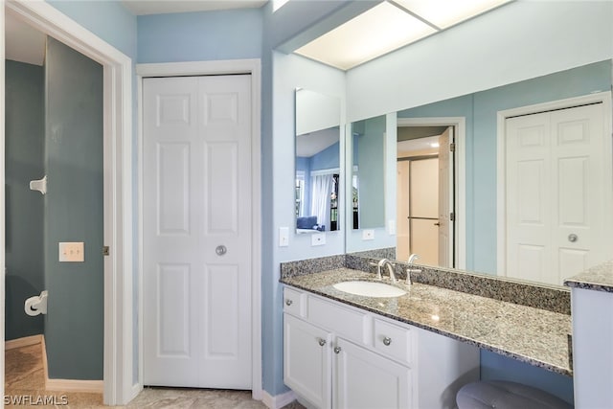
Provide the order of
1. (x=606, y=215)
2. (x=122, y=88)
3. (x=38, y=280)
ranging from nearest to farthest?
(x=606, y=215) < (x=122, y=88) < (x=38, y=280)

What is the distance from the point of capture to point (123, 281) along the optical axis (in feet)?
6.75

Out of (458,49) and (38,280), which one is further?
(38,280)

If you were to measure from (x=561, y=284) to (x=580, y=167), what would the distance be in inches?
19.2

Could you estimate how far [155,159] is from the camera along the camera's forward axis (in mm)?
2205

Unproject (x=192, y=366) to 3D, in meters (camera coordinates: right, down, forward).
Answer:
(-0.78, 1.10, 2.20)

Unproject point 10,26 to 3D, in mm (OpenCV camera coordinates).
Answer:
(-2178, -1309, 2387)

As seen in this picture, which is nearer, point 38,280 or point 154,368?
point 154,368

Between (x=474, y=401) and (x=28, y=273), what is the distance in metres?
3.68

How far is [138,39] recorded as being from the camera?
7.20ft

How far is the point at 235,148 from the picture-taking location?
2.17m

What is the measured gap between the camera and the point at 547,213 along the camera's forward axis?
1.41 meters

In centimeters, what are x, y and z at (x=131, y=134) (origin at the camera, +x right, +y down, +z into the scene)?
(-115, -46, 214)

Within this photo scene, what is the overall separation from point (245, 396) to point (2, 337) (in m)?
1.38

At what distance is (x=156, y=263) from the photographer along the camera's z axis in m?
2.21

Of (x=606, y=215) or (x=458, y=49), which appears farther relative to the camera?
(x=458, y=49)

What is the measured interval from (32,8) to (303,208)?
1.65 m

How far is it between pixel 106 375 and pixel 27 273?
66.5 inches

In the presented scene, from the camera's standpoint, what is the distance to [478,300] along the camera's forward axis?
5.08 ft

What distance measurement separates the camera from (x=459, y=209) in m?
1.73

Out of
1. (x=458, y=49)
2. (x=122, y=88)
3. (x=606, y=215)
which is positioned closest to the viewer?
(x=606, y=215)

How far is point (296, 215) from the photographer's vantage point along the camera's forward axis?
211 cm

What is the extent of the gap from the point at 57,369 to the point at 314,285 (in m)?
1.90
